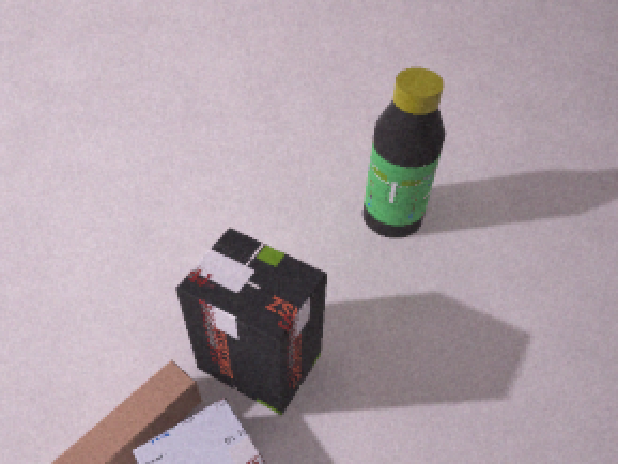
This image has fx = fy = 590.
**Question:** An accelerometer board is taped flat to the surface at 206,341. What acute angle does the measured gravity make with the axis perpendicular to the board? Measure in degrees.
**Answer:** 90

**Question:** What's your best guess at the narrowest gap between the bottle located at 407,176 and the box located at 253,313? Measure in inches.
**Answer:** 4.4

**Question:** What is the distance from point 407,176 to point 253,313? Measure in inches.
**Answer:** 6.3

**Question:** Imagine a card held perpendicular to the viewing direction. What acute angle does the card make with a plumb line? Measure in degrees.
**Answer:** 50

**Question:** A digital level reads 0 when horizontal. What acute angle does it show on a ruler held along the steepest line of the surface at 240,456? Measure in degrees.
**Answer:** 0

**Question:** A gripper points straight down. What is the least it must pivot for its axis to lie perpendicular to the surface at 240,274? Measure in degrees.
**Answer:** 0

